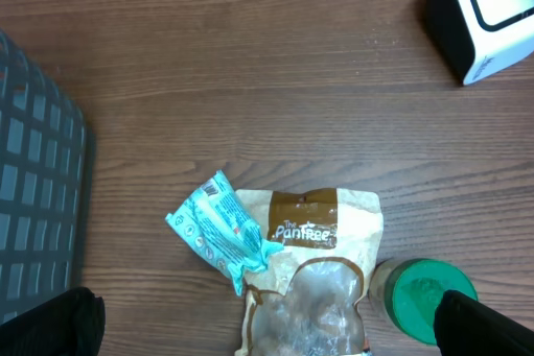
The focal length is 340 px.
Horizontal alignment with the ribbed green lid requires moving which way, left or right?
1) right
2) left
1)
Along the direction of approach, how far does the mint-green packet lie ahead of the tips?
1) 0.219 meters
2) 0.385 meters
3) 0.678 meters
1)
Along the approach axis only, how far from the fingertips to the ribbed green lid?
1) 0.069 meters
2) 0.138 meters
2)
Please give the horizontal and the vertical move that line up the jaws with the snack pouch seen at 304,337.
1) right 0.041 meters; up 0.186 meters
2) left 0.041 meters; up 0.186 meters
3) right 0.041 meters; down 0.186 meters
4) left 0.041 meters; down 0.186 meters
3)
